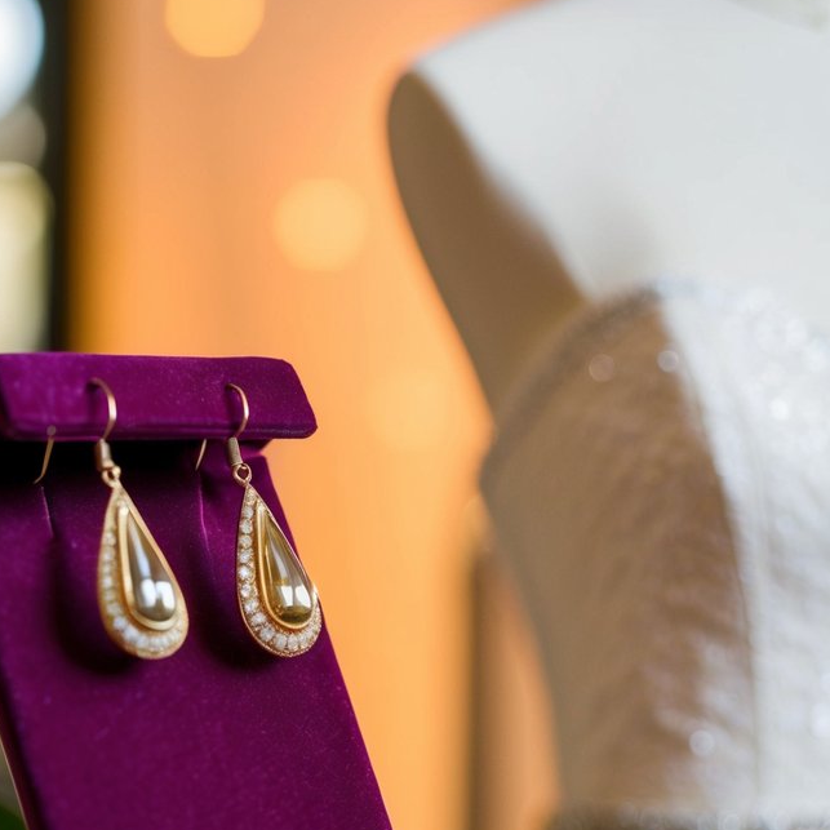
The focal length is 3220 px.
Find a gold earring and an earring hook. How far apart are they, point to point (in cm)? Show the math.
Gold earring: at (133, 568), depth ≈ 50.9 cm
Earring hook: at (234, 440), depth ≈ 54.0 cm
Gap in the image plane ≈ 2.5 cm
Depth gap = 54.0 - 50.9 = 3.1 cm
Straight-line distance = √(gap in the image plane² + depth gap²) = √(2.5² + 3.1²) = 4.0 cm
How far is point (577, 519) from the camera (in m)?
0.780
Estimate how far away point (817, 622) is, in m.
0.767
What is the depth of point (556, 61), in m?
0.792
